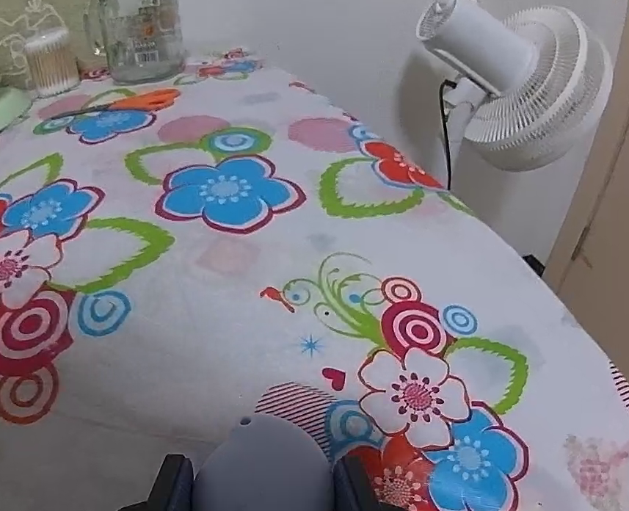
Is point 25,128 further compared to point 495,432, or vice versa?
point 25,128

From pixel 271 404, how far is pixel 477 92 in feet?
1.95

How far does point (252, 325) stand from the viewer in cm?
17.4

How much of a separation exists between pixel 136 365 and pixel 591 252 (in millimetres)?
1226

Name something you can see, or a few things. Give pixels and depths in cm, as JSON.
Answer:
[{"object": "grey ball", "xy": [263, 498], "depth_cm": 10.0}]

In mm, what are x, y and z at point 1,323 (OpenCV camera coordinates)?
(-142, 24, 169)

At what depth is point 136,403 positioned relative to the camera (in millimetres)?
143

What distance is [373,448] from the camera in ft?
0.44

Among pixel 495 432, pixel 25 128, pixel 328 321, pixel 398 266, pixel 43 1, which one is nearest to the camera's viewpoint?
pixel 495 432

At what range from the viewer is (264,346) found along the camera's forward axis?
16.6 cm

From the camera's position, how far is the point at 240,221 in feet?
0.75

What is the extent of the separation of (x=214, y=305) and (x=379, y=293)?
0.228ft

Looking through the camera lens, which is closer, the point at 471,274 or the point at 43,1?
the point at 471,274

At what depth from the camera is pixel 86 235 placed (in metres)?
0.22

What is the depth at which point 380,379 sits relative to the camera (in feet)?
0.52

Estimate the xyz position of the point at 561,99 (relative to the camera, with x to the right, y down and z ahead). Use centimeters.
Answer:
(31.4, -21.4, 49.5)

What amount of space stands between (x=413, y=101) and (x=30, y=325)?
733mm

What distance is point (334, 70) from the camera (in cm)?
67.2
